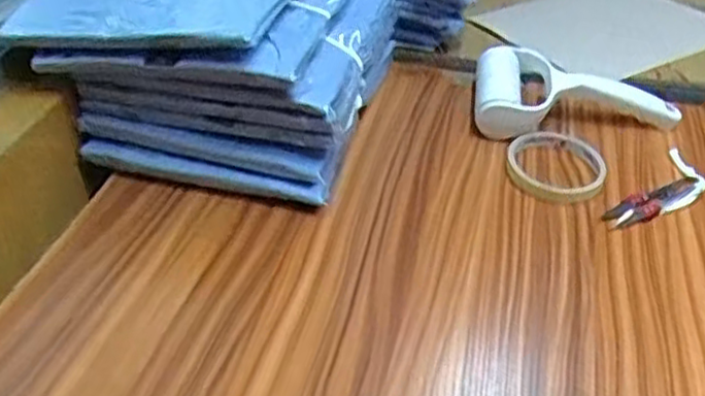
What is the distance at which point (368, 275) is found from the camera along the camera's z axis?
543mm

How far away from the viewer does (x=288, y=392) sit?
46.0 cm

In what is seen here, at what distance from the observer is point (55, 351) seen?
0.481 metres

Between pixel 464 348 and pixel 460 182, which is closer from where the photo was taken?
pixel 464 348

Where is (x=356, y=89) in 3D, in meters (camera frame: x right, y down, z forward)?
(0.003, -0.093, 0.637)

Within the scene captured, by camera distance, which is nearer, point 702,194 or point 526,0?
point 702,194

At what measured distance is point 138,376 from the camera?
18.44 inches

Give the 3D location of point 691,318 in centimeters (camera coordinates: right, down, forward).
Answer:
(23.8, 8.4, 51.9)

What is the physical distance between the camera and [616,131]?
70.3 centimetres

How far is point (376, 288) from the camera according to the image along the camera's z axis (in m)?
0.534

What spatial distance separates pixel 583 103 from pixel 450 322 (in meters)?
0.327

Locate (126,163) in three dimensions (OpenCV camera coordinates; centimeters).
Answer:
(-18.6, -2.8, 61.7)

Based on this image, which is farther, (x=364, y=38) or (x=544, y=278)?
(x=364, y=38)

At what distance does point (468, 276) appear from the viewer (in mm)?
549

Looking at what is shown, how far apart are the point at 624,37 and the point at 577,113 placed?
27.3 centimetres

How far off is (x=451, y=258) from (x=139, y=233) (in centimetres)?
24.0

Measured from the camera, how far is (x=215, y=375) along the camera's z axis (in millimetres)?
468

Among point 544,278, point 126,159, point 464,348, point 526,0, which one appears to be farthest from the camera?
point 526,0

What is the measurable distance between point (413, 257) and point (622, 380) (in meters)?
0.169

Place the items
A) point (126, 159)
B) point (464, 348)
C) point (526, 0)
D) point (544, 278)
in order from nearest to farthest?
point (464, 348) → point (544, 278) → point (126, 159) → point (526, 0)

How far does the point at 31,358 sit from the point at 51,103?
20.5 centimetres

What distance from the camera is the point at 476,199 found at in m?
0.620

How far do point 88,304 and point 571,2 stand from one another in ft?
2.400
